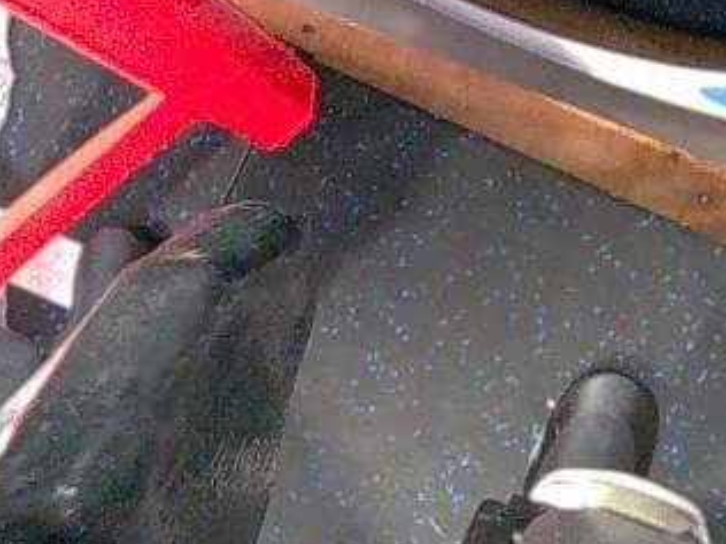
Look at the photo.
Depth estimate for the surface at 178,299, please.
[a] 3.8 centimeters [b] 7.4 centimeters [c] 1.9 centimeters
[b] 7.4 centimeters
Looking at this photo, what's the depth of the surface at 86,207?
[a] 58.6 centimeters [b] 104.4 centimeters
[a] 58.6 centimeters
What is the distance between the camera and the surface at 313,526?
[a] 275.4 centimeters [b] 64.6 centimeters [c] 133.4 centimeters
[b] 64.6 centimeters
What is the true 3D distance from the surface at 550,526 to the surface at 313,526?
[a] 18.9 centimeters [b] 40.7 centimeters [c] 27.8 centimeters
[b] 40.7 centimeters
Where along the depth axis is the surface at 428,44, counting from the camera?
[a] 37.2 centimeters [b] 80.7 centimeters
[b] 80.7 centimeters
